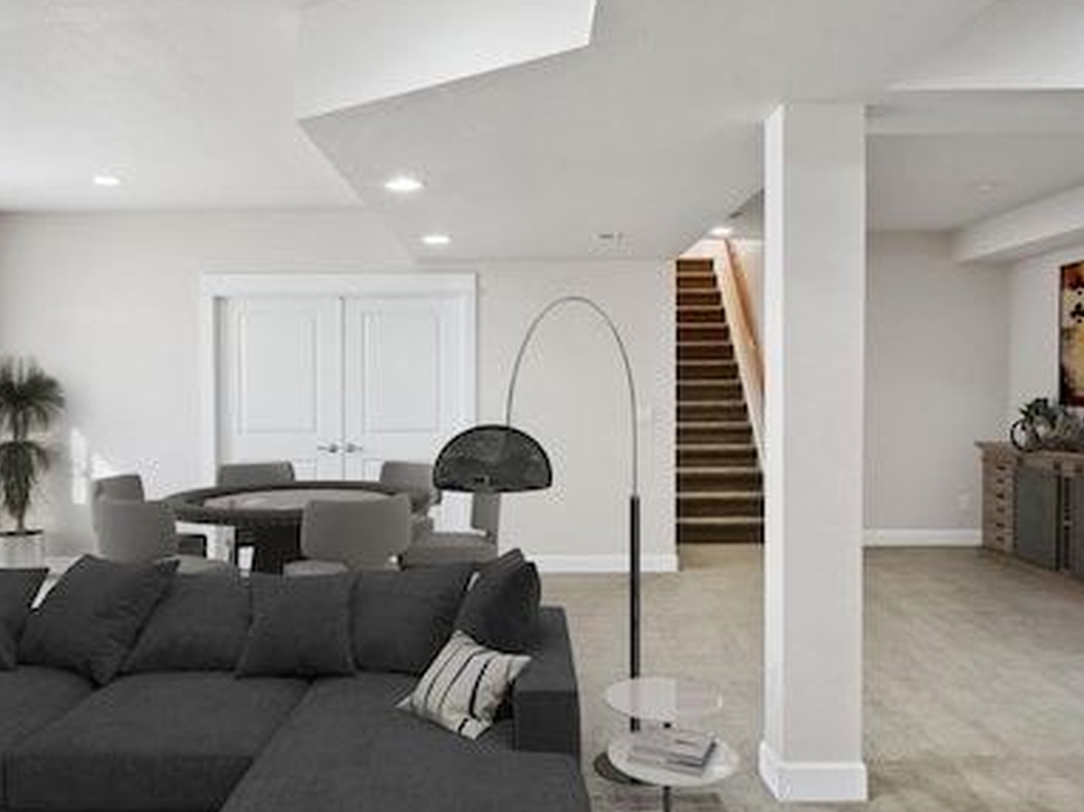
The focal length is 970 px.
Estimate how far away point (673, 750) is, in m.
2.877
